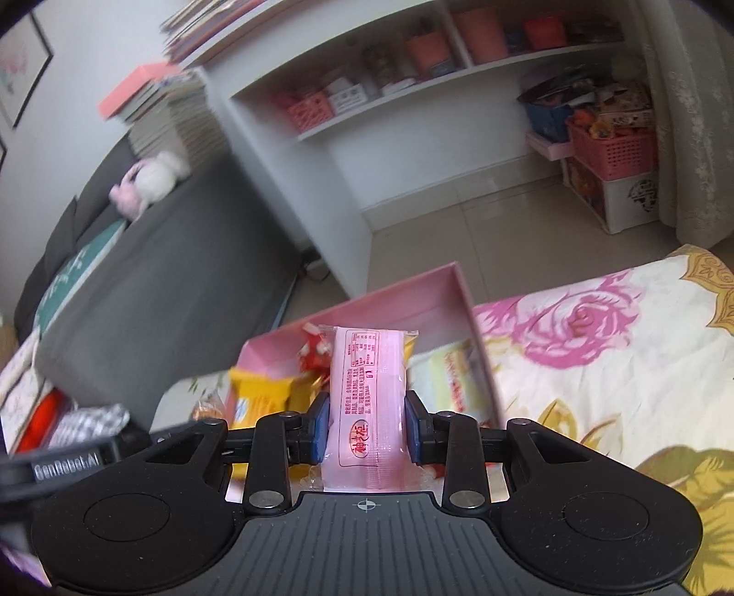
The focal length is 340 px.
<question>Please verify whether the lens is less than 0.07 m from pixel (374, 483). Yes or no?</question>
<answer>no</answer>
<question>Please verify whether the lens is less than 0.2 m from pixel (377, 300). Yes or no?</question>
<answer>no</answer>
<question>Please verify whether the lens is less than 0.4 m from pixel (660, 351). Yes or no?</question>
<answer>yes</answer>
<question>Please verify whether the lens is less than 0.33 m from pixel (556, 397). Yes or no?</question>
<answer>yes</answer>
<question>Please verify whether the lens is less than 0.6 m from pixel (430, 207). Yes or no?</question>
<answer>no</answer>
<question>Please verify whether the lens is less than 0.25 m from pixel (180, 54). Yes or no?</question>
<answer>no</answer>
